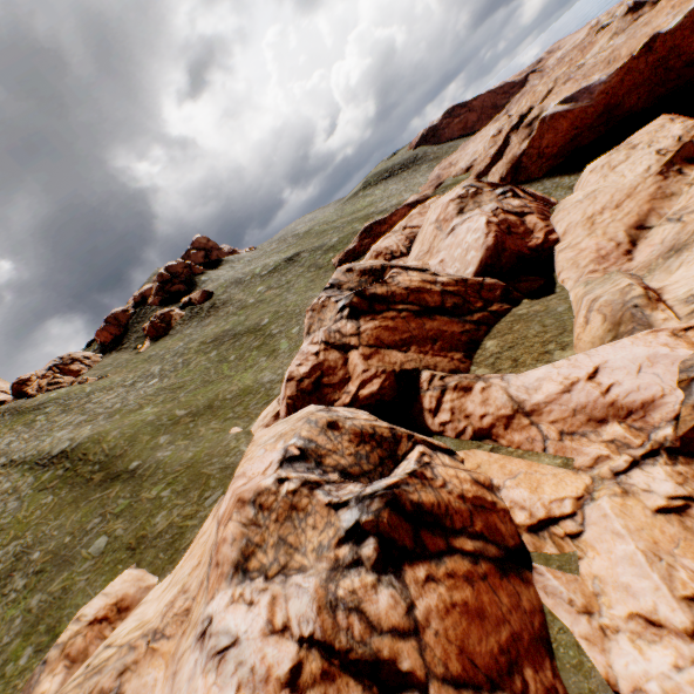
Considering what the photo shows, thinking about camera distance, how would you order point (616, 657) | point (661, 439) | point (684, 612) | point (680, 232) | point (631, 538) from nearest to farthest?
point (684, 612)
point (616, 657)
point (631, 538)
point (661, 439)
point (680, 232)

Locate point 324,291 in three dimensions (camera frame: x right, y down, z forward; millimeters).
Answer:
(-1684, -4070, 27520)

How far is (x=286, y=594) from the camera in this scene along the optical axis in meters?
9.84

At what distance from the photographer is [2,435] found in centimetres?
4230

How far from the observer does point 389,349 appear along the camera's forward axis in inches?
867

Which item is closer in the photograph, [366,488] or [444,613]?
[444,613]

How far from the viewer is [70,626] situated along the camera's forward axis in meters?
15.9

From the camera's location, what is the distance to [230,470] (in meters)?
23.8

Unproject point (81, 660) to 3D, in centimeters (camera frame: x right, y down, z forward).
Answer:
(-1086, 1281, 1512)

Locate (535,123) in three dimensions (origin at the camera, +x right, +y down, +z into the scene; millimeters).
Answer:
(21079, -25030, 42472)

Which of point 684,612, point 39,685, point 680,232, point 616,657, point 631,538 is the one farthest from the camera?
point 680,232

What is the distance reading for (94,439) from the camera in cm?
3312

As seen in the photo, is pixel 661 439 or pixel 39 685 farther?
pixel 39 685

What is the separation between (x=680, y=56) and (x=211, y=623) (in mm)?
58590

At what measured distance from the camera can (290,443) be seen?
1419cm

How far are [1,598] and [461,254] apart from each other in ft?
124

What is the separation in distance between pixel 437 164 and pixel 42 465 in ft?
238

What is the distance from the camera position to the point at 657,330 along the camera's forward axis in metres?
14.8

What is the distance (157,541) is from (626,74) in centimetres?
5697

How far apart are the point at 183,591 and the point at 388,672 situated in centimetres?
949

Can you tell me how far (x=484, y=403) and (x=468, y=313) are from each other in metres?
8.08

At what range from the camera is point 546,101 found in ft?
140

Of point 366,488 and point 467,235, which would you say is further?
point 467,235
